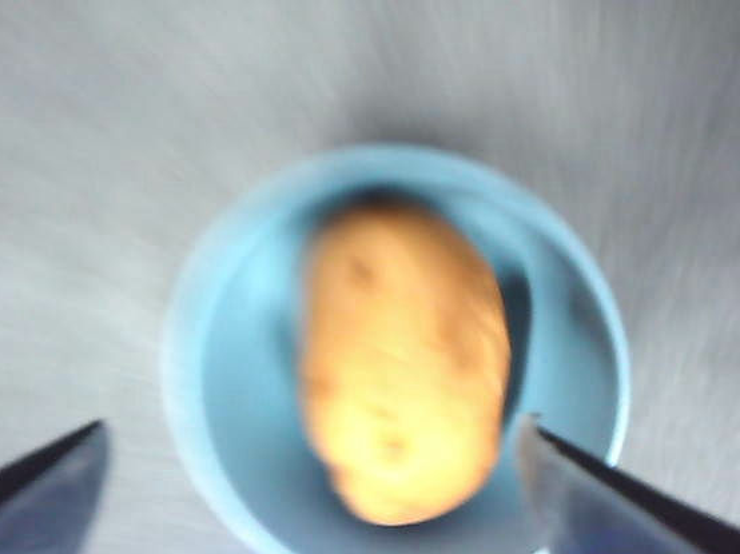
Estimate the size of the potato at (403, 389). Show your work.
Actual size ≈ 9.3 cm
Opposite edges: (396, 523), (414, 205)
Size in pixels = √((414 − 396)² + (523 − 205)²) = 319 px
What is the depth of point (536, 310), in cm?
18.6
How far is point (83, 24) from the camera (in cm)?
21.6
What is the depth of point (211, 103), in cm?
21.5
